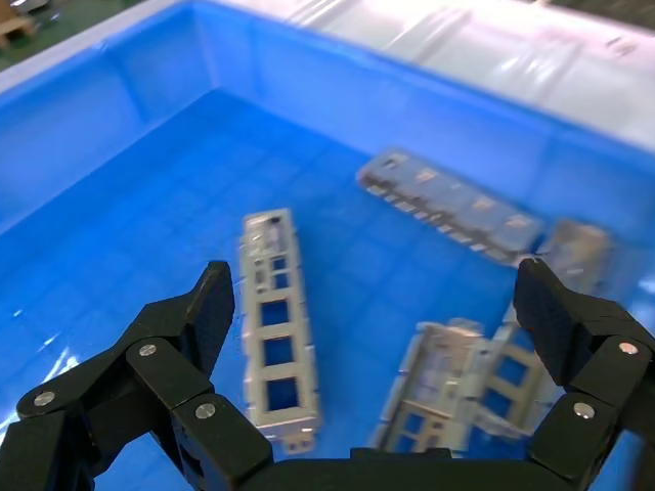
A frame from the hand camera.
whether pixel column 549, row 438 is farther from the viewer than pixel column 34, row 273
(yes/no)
no
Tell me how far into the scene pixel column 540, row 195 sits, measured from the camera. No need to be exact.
approximately 26 cm
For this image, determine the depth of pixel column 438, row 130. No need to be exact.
approximately 28 cm
